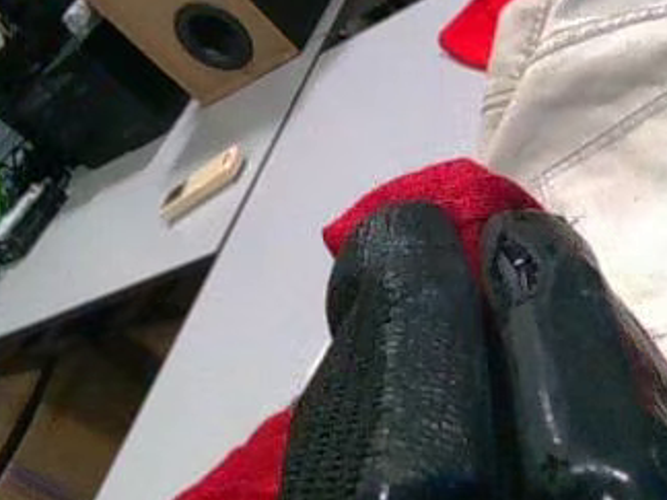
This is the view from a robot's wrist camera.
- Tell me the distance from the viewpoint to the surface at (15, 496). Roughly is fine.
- Depth: 1281 mm.
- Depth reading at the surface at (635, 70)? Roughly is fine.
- Somewhere near 433 mm.
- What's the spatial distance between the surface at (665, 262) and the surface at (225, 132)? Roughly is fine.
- 733 mm
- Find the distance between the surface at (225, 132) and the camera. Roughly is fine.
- The depth is 1047 mm.
